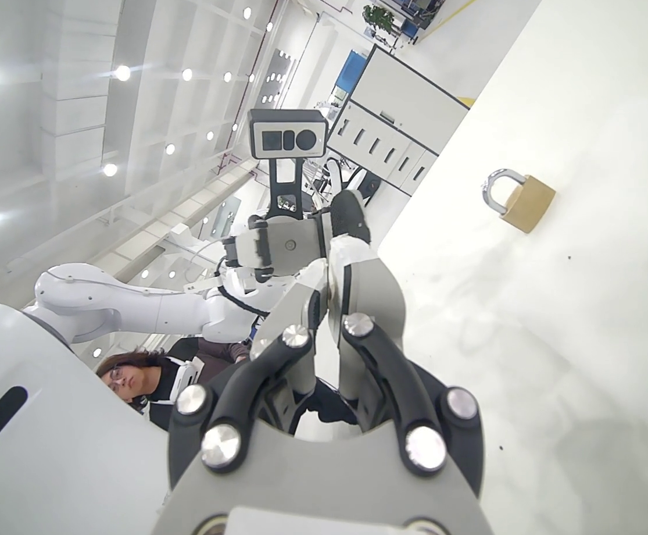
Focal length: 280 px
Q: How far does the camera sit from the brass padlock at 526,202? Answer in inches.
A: 9.7
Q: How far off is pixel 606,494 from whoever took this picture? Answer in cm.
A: 13.1
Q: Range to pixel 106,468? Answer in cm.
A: 34.1
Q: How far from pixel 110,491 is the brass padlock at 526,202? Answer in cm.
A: 58.8
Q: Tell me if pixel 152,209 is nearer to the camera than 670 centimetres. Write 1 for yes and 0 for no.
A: 1
